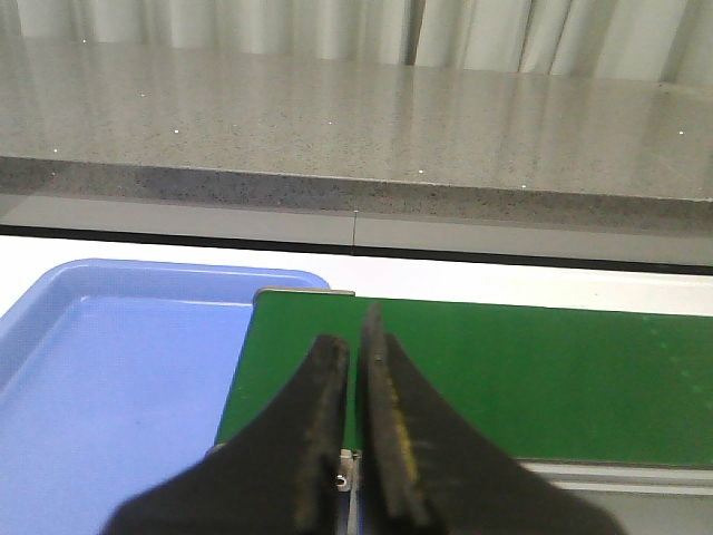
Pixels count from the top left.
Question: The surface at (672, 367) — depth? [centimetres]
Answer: Estimated at 37.8 cm.

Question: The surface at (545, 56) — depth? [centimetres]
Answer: Estimated at 106.7 cm.

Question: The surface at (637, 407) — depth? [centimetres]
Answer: Estimated at 34.3 cm.

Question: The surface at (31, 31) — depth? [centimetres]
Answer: Estimated at 109.0 cm.

